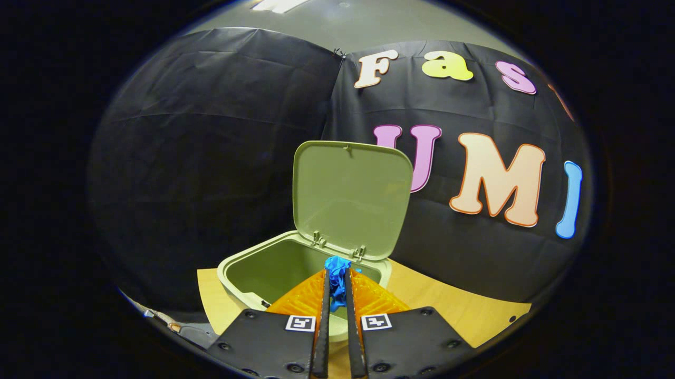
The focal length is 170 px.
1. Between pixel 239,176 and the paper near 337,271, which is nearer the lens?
Measured from the camera, the closer of the paper near 337,271 and pixel 239,176 is the paper near 337,271.
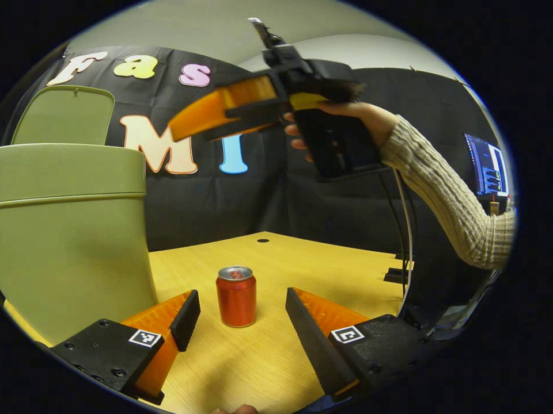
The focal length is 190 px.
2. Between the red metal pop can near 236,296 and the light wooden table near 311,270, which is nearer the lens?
Measured from the camera, the closer of the light wooden table near 311,270 and the red metal pop can near 236,296 is the red metal pop can.
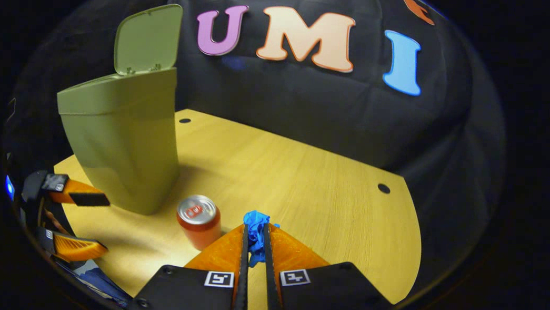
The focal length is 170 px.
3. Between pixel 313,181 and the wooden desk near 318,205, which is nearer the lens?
Measured from the camera, the closer of the wooden desk near 318,205 and pixel 313,181 is the wooden desk near 318,205.
